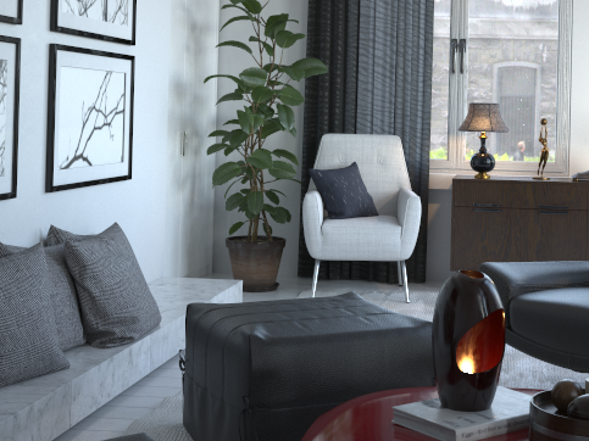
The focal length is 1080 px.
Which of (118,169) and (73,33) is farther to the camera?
(118,169)

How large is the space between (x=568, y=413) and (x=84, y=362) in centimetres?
185

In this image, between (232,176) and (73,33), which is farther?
(232,176)

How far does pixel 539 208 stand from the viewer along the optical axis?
5.86m

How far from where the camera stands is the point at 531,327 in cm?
342

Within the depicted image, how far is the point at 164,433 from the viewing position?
3222 mm

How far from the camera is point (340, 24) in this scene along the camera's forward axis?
5.96 meters

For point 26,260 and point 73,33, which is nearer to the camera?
point 26,260

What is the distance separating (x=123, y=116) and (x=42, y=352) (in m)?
1.50

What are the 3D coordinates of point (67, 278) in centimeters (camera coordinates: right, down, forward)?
(-74, 18, 369)

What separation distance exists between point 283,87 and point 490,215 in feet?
4.14

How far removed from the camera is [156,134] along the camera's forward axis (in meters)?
5.01

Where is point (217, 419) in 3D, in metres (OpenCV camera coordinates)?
(-0.20, 0.52, 2.96)

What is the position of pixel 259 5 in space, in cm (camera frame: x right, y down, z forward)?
(-18, -110, 549)

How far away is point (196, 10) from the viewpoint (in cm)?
584

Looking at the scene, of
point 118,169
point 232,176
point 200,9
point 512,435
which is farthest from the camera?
point 200,9

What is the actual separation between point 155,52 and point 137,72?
0.81 feet

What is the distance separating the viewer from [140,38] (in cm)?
474

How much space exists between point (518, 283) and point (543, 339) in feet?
0.74

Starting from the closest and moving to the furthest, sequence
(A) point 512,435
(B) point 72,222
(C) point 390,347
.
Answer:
(A) point 512,435
(C) point 390,347
(B) point 72,222

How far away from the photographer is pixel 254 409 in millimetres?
2814

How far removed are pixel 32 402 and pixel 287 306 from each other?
2.38 ft

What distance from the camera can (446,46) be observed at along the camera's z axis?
6013mm
